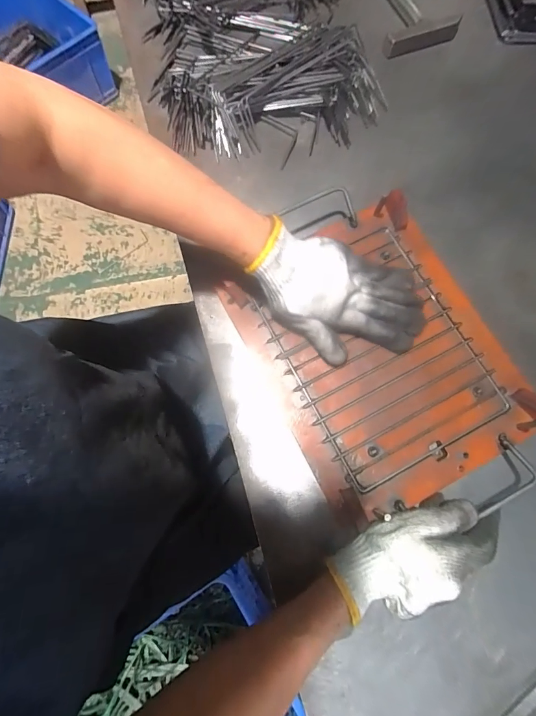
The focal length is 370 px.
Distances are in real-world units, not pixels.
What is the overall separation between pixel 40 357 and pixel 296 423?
0.778 ft

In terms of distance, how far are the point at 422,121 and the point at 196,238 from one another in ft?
1.218

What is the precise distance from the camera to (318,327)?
14.79 inches

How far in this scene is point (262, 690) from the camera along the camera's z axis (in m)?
0.255

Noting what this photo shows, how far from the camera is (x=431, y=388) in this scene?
1.268 ft

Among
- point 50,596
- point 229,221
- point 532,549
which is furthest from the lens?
point 532,549

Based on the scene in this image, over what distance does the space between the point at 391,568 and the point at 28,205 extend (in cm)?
147.2

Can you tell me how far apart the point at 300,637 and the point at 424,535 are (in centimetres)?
12.8

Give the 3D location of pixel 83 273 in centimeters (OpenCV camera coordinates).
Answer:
(-59.8, -27.2, 118.9)

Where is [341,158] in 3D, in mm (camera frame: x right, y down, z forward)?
(95, -258, 474)

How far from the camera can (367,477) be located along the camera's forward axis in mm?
367

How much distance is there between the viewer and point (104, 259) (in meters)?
1.211

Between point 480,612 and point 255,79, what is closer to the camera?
point 480,612

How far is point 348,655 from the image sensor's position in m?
0.339

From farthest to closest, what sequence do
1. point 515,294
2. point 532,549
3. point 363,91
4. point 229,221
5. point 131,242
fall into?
1. point 131,242
2. point 363,91
3. point 515,294
4. point 532,549
5. point 229,221

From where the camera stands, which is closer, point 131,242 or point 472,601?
point 472,601

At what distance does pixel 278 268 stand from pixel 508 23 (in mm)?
544

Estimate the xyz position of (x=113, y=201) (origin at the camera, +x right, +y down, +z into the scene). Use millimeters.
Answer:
(-122, -124, 291)

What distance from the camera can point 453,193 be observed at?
460mm

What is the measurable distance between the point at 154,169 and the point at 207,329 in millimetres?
183

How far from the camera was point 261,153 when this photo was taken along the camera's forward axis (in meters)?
0.478

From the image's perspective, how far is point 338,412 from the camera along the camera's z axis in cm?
38.1

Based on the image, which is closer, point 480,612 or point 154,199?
point 154,199
